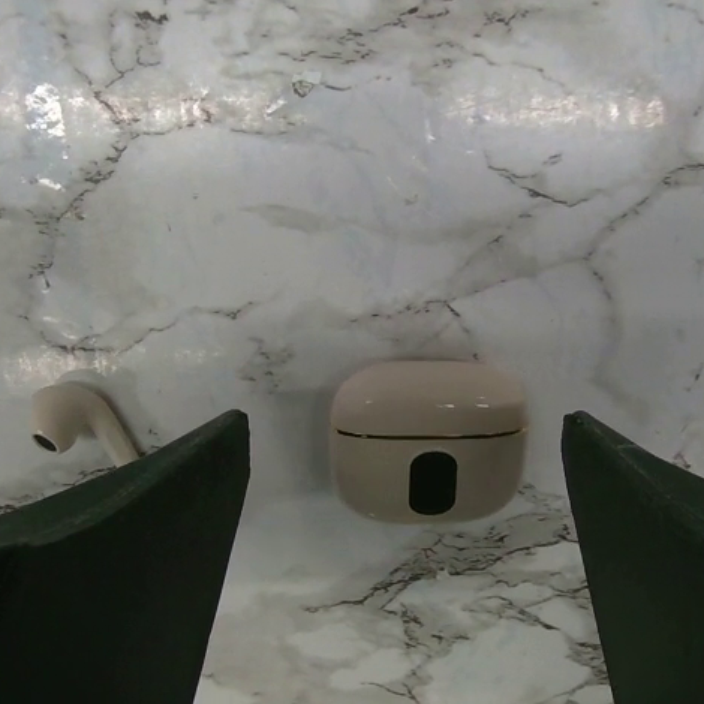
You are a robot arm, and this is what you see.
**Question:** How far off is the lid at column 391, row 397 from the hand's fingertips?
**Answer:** 0.8 centimetres.

